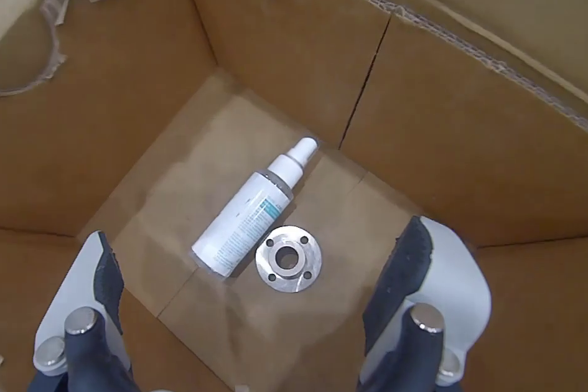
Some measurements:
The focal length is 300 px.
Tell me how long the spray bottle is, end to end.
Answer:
13.5 cm
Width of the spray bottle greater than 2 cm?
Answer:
yes
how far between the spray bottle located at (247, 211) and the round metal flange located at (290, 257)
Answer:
6.0 cm
